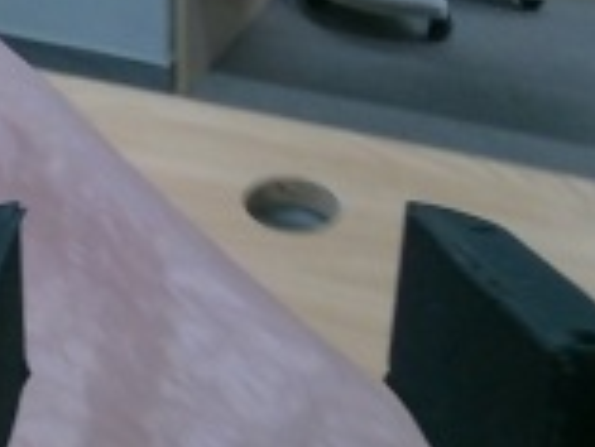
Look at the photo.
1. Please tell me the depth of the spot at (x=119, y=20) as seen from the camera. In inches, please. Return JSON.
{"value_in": 66.4}
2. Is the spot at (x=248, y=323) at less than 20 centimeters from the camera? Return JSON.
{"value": false}
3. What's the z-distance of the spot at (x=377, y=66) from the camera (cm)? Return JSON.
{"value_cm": 190.7}
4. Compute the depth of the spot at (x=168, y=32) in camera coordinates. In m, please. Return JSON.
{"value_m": 1.670}
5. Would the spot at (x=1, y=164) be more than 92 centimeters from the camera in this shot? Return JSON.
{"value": false}
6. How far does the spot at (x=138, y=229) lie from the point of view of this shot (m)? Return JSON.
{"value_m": 0.404}
